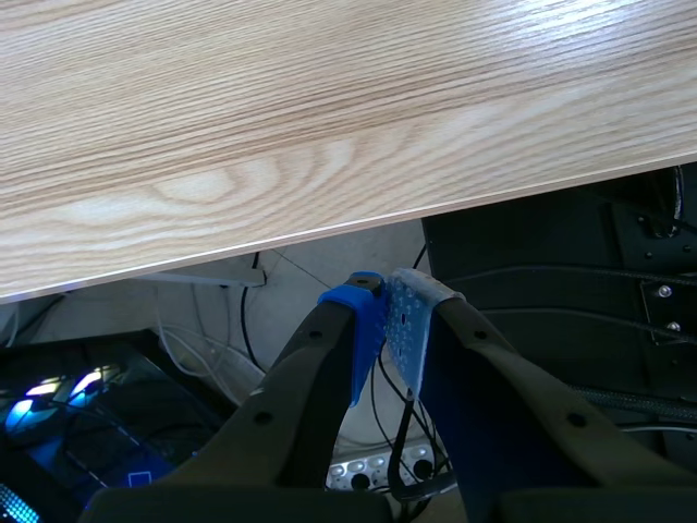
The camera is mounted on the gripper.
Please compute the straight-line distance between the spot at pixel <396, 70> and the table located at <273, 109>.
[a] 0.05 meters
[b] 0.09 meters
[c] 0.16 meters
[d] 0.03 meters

[a] 0.05 meters

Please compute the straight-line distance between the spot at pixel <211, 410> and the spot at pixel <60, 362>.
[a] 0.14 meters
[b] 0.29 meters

[b] 0.29 meters

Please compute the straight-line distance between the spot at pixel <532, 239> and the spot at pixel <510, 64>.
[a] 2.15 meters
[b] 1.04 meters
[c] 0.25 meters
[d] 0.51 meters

[c] 0.25 meters

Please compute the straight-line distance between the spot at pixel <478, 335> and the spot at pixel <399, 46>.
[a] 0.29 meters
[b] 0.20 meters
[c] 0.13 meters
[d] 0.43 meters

[c] 0.13 meters

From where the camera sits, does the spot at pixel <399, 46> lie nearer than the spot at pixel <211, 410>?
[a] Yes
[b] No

[a] Yes

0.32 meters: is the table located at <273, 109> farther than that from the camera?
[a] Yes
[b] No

[b] No

